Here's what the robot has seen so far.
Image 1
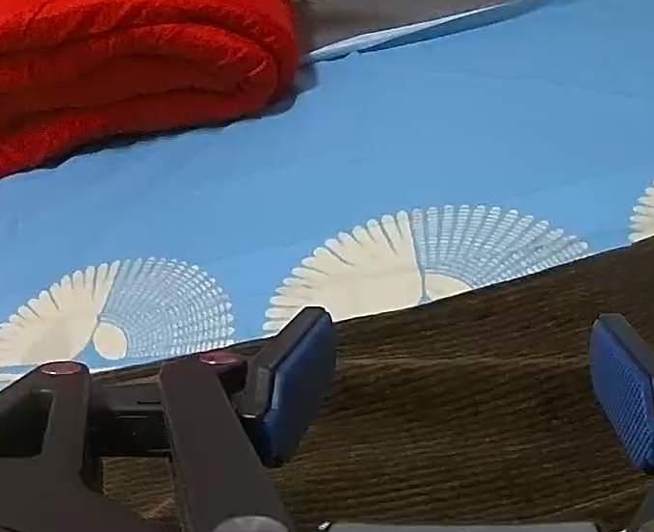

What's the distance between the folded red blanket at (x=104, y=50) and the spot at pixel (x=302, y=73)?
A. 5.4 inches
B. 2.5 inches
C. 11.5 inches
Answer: C
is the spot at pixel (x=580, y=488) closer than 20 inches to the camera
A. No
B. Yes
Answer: B
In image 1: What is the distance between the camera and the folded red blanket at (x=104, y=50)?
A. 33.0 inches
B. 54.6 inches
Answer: A
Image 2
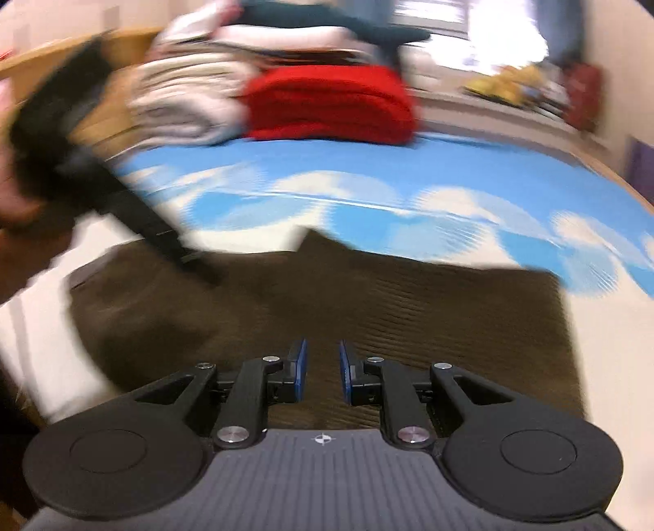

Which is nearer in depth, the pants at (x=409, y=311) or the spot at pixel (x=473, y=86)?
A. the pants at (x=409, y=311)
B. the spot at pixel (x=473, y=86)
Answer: A
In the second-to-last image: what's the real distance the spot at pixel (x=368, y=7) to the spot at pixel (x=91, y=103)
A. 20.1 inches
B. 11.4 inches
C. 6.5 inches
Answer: A
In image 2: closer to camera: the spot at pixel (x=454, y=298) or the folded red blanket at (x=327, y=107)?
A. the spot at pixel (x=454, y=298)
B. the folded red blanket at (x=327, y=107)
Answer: A
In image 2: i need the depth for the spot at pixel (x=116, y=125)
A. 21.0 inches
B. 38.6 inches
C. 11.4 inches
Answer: B
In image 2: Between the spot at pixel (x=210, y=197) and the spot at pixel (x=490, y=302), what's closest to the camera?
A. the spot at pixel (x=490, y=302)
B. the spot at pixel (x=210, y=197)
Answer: A
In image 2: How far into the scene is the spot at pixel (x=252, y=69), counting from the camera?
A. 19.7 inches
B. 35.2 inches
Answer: B
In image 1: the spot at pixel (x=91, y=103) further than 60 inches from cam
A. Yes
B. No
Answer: B
